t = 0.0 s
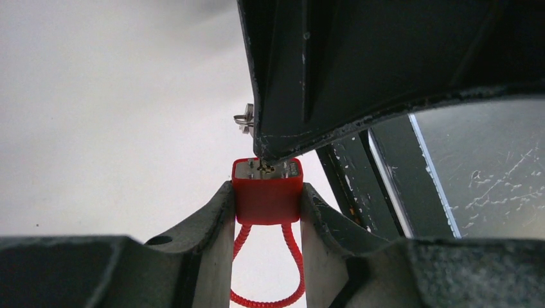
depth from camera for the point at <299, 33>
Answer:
3.3 in.
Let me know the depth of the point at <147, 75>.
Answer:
12.8 in.
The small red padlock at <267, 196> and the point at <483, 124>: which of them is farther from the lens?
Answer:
The point at <483, 124>.
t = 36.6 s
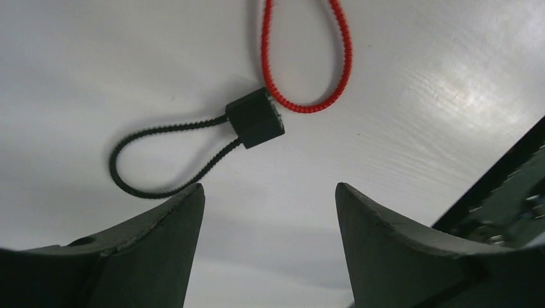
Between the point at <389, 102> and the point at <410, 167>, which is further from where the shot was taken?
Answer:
The point at <410, 167>.
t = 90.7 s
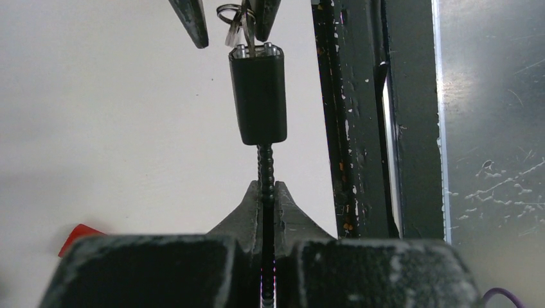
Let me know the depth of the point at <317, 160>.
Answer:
12.7 in.
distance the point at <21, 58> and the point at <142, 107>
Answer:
4.5 in.
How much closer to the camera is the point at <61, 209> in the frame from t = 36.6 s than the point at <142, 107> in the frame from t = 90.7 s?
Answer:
2.1 in.
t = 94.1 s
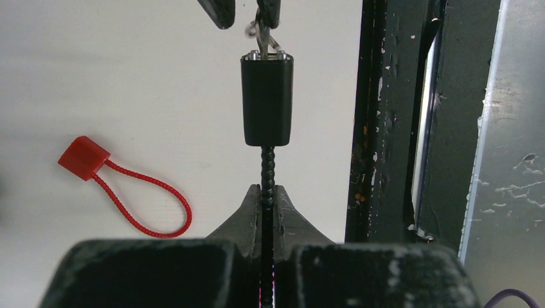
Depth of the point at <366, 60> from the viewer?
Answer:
11.2 in.
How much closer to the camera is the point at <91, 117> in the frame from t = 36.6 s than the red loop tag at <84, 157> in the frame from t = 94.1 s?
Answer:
3.0 in.
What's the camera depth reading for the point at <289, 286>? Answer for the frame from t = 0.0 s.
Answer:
14.6 in.
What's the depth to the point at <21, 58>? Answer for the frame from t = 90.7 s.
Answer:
10.1 in.
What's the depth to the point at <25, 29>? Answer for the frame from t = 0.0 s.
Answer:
11.8 in.
